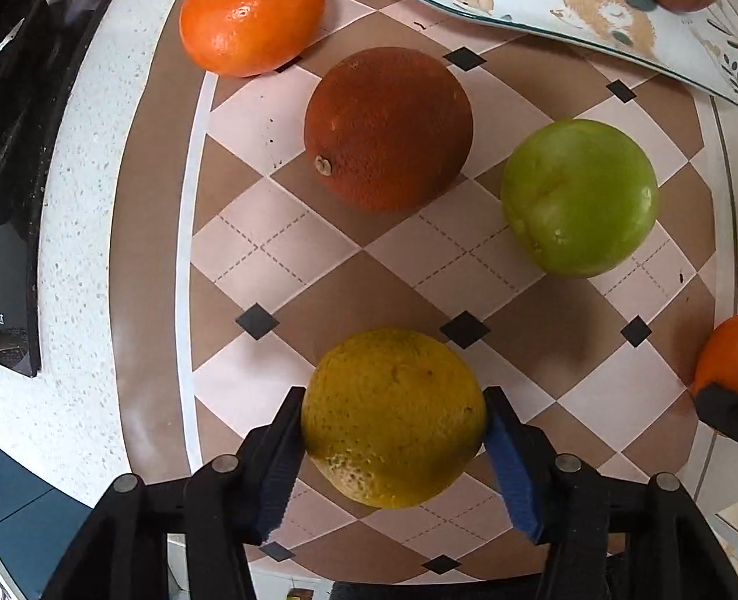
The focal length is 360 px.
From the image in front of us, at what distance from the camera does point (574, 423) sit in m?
0.13

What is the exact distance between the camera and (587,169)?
3.25 inches

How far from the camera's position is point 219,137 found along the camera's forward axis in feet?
0.46

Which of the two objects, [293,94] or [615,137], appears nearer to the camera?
[615,137]

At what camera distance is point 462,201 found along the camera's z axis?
5.24 inches

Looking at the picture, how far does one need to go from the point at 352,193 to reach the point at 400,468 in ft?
0.26

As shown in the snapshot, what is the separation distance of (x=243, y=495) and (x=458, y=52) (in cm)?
17.9

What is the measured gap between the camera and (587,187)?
0.08 m

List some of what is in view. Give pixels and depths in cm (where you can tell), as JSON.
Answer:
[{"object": "white speckled counter", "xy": [81, 252]}, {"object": "green fruit", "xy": [580, 197], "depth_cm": 8.4}, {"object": "tangerine", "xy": [251, 13], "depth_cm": 9.6}]

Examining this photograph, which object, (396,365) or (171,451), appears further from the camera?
(171,451)

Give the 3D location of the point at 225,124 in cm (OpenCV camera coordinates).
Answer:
(-6.7, -7.9, 14.0)

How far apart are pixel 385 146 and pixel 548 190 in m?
0.05

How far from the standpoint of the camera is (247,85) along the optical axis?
0.454ft

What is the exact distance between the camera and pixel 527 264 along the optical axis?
5.19 inches

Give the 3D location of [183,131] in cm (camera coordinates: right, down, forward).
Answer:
(-9.1, -8.0, 14.2)

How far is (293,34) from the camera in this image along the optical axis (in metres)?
0.11

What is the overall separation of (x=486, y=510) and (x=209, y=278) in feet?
0.53

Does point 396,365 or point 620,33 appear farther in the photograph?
point 620,33
